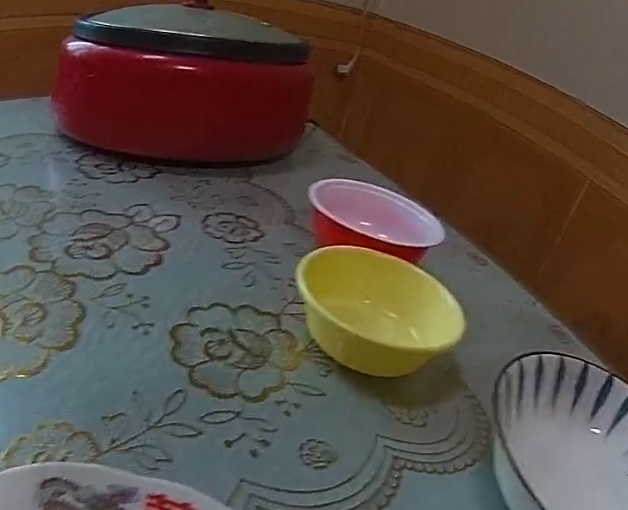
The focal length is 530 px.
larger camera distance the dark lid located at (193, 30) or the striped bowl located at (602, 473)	dark lid
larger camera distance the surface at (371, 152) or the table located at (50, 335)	surface at (371, 152)
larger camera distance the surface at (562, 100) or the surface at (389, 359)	surface at (562, 100)
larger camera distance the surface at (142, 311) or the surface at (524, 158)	surface at (524, 158)
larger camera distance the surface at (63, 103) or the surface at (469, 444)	surface at (63, 103)
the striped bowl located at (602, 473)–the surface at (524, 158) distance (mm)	1105
